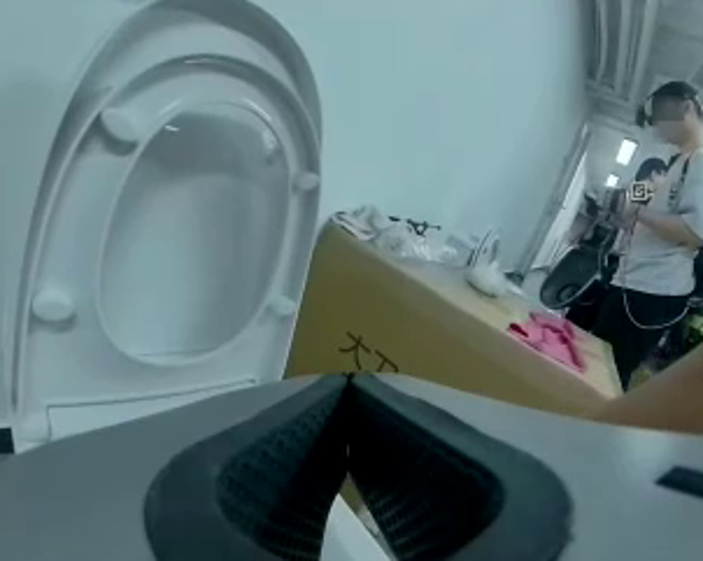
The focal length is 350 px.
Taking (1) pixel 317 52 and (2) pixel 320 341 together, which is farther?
(2) pixel 320 341

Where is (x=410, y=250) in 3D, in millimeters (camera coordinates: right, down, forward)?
(174, -85, 1021)

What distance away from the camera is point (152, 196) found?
0.378 meters

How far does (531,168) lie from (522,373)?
191.9 centimetres

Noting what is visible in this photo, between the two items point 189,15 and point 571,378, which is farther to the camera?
point 571,378

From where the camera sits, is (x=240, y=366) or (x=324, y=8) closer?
(x=240, y=366)

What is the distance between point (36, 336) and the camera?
285 millimetres

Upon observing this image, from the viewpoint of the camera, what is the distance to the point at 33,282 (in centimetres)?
26.4

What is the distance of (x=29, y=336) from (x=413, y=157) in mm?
1087

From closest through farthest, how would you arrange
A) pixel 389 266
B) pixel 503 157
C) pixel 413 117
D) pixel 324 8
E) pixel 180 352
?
pixel 180 352 → pixel 324 8 → pixel 389 266 → pixel 413 117 → pixel 503 157

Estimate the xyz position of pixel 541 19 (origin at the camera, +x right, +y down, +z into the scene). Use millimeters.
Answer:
(972, -1237, 1299)

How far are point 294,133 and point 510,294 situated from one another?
0.963 metres

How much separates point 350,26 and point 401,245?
0.602m

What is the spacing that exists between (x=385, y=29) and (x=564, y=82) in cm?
196.0

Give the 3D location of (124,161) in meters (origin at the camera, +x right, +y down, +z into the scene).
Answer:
(-0.218, -0.104, 0.285)

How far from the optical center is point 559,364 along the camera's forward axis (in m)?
0.664

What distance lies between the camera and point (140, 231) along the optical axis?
0.387 m

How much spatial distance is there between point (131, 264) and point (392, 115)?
805mm

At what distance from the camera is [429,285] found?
82.2 centimetres

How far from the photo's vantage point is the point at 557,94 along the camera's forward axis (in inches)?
75.36

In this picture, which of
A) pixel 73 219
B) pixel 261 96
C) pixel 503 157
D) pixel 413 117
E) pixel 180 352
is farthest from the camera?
pixel 503 157

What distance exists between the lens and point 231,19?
13.71 inches

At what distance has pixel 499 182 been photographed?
5.825ft
